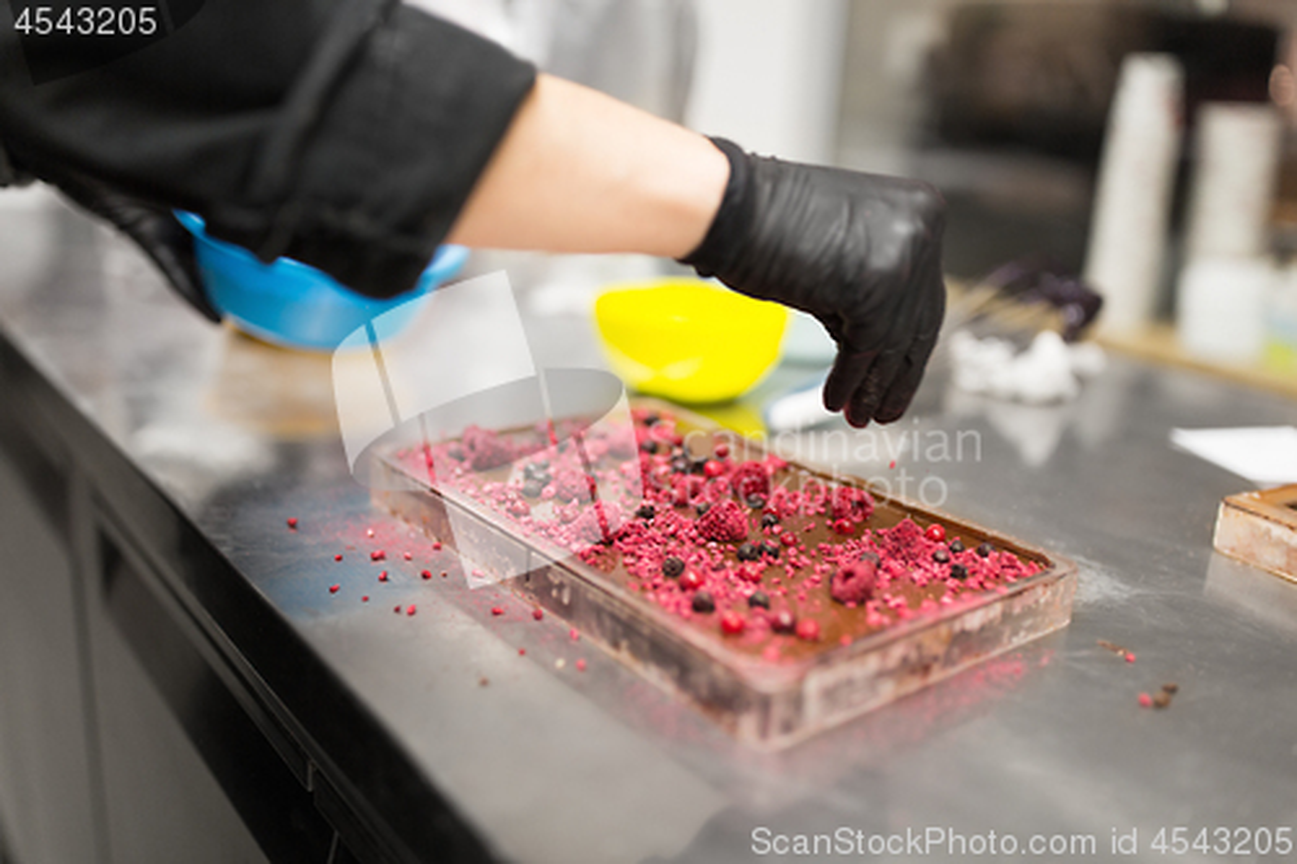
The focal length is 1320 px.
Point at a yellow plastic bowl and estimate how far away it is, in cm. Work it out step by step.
Position in the image: (688, 338)
Opposite edges: (600, 328), (776, 348)
Size in pixels = sqrt((776 - 600)^2 + (348 - 328)^2) = 177 px
True size ≈ 11.2 cm
Distance = focal length * true size / size in pixels = 1320 * 11.2 / 177 = 83.5 cm
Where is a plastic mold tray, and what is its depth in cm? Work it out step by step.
Position in the image: (717, 660)
Opposite edges: (380, 504), (1064, 624)
Size in pixels = sqrt((1064 - 380)^2 + (624 - 504)^2) = 694 px
True size ≈ 28.3 cm
Distance = focal length * true size / size in pixels = 1320 * 28.3 / 694 = 53.8 cm
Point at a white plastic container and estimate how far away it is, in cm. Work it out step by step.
Position in the image: (1134, 190)
Opposite edges: (1119, 330), (1153, 55)
Size in pixels = sqrt((1153 - 1119)^2 + (330 - 55)^2) = 277 px
True size ≈ 25.2 cm
Distance = focal length * true size / size in pixels = 1320 * 25.2 / 277 = 120.1 cm
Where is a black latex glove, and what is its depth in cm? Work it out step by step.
Position in the image: (839, 268)
Opposite edges: (719, 138), (924, 364)
Size in pixels = sqrt((924 - 719)^2 + (364 - 138)^2) = 305 px
True size ≈ 13.7 cm
Distance = focal length * true size / size in pixels = 1320 * 13.7 / 305 = 59.3 cm
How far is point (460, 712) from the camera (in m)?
0.522
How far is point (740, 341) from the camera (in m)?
0.823
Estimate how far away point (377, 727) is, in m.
0.513
